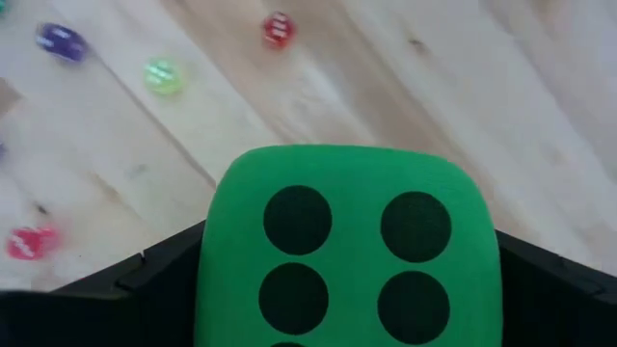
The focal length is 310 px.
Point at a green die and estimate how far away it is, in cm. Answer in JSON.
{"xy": [350, 259], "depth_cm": 7.0}
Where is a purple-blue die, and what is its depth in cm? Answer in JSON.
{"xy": [61, 41], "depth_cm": 15.4}
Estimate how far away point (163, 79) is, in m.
0.162
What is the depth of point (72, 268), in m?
0.169
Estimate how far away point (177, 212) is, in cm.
17.6
